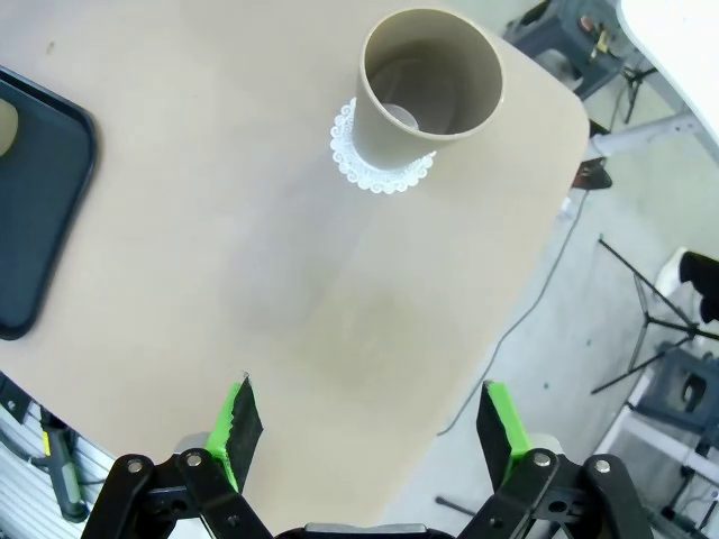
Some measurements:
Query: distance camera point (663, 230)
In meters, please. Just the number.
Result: 1.421
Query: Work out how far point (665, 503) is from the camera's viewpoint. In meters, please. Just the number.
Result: 1.707
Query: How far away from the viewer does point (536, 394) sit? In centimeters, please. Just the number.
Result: 139.9
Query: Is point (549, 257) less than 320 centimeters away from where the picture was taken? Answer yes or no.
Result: Yes
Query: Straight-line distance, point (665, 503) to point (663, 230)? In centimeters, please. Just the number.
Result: 167.4
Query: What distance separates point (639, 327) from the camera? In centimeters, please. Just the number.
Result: 144.6
